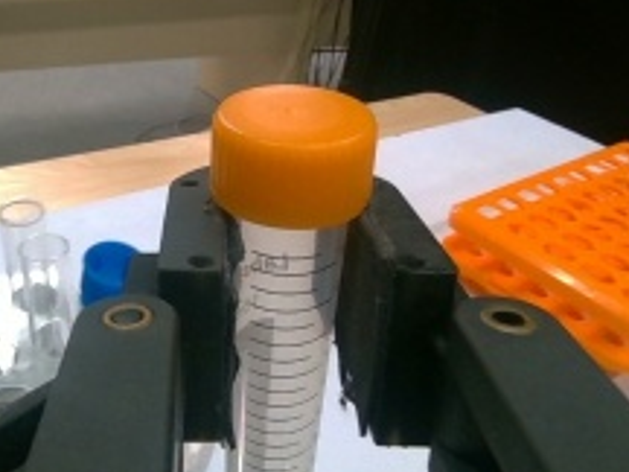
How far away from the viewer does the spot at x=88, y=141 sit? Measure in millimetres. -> roughly 1897 mm
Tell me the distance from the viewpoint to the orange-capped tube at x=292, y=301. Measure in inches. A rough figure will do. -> roughly 4 in
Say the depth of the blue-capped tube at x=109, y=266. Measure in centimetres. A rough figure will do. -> roughly 16 cm
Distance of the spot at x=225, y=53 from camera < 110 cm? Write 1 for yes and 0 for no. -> 0
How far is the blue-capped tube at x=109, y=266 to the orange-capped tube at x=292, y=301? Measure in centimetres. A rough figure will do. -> roughly 8 cm
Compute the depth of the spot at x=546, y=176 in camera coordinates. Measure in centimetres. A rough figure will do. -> roughly 46 cm
